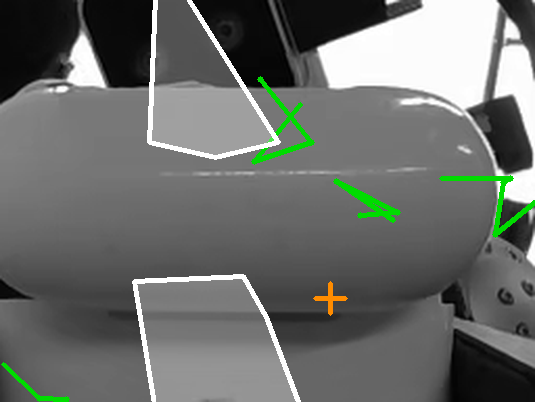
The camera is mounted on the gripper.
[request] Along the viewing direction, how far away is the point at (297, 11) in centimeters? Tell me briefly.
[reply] 19.9 cm from the camera.
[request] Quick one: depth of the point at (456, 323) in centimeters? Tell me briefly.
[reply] I'd estimate 9.7 cm.
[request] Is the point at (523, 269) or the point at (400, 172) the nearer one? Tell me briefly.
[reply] It's the point at (400, 172).
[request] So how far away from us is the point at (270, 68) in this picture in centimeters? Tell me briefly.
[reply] 19.6 cm, roughly.
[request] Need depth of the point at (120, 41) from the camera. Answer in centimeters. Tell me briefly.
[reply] It's 19.7 cm away.
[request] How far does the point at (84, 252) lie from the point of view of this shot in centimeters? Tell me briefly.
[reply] 7.7 cm, roughly.
